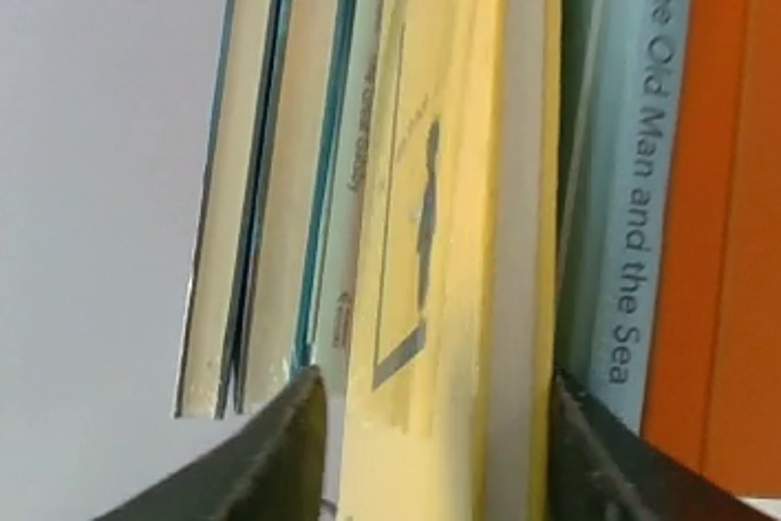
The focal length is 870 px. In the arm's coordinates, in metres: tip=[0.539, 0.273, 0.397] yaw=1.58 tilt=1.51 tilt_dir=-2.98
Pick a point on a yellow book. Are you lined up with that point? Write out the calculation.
Yellow book: at (453, 283)
Going straight down, the gripper lands at: (449, 385)
Offset right in the picture ≈ 0.004 m
Offset up in the picture ≈ 0.018 m
Picture right, in the arm's axes = (cos(yaw), sin(yaw)) = (cos(1.58), sin(1.58)) = (-0.009, 1.000)
Picture up, in the arm's axes = (-sin(yaw), cos(yaw)) = (-1.000, -0.009)
Move = offset right × picture right + offset up × picture up = 0.004 × (-0.009, 1.000) + 0.018 × (-1.000, -0.009) = (-0.018, 0.004) m
New position = tip + move = (0.539, 0.273) + (-0.018, 0.004) = (0.521, 0.277) m
Length of the move = √((-0.018)² + 0.004²) = 0.018 m
Lined up (within 0.02 m)? 0.018 < 0.02, so yes
